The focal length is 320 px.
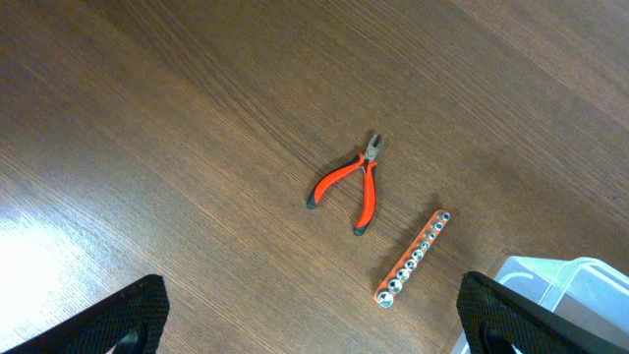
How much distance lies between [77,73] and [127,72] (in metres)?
0.056

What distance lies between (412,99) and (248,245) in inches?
9.73

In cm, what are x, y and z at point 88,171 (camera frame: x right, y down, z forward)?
(-24.7, -0.7, 34.4)

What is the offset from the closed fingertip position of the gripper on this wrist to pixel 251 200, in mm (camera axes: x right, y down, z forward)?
(-70, -10, 252)

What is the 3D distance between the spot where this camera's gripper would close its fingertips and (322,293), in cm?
26.0

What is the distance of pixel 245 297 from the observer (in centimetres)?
33.6

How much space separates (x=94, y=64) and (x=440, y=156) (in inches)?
16.00

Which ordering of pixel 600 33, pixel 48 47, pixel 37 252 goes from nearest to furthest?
pixel 37 252 → pixel 48 47 → pixel 600 33

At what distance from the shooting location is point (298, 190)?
0.351 m

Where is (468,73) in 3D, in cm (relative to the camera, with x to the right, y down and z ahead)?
(18.1, -12.5, 37.7)

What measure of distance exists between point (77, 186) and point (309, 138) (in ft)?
0.842

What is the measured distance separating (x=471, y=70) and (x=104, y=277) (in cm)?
47.1

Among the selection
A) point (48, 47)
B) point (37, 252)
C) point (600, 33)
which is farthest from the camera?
point (600, 33)

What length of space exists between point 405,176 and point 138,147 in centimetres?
29.7

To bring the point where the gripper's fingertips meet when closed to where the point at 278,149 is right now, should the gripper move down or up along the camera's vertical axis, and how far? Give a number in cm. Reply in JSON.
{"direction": "up", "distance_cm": 6.5}

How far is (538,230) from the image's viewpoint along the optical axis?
35.8cm

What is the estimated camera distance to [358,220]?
0.347m

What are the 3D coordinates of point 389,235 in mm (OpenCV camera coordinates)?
(80, 63, 350)

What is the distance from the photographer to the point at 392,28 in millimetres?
379

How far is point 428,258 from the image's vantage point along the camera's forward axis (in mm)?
349

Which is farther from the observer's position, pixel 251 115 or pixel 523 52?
pixel 523 52

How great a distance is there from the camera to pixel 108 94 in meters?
0.354

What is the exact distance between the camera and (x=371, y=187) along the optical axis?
0.346m

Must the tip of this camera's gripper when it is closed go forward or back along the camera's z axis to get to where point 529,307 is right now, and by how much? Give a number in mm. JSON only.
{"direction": "back", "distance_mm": 25}

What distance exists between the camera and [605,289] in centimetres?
34.2

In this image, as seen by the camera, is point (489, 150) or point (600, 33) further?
point (600, 33)
